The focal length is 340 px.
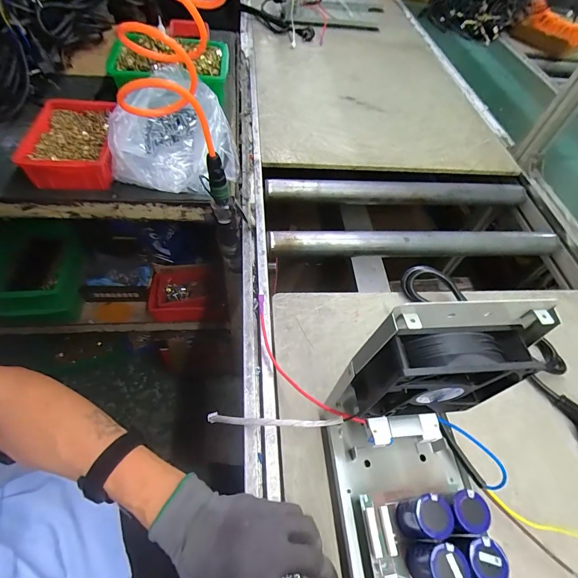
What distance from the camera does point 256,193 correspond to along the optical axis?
2.180ft

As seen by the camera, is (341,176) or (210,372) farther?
(210,372)

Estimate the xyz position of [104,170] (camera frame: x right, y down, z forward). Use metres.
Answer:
(-0.298, -0.191, 0.552)

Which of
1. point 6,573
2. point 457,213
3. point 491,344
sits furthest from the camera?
point 457,213

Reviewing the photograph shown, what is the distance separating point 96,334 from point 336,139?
1.010 m

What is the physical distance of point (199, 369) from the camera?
114.3cm

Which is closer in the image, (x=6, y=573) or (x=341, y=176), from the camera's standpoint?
(x=6, y=573)

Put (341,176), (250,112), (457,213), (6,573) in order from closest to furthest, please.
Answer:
(6,573)
(341,176)
(250,112)
(457,213)

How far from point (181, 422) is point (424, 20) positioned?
1.703m

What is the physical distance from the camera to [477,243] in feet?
2.229

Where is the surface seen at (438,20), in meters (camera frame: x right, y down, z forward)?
(0.564, -1.018, 1.294)

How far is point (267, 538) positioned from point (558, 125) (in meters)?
0.929

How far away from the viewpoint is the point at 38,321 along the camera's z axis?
0.842m

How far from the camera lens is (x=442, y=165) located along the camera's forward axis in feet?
2.566

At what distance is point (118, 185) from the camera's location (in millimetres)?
604

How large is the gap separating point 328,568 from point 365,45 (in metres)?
1.191

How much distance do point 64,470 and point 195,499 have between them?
0.139 meters

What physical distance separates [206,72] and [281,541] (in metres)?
0.830

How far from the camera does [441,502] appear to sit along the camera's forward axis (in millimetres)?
314

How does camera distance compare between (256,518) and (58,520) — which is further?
(58,520)

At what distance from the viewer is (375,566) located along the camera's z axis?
12.69 inches

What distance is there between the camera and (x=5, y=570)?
315mm

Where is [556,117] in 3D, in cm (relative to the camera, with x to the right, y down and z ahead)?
(56.2, -36.0, 71.9)
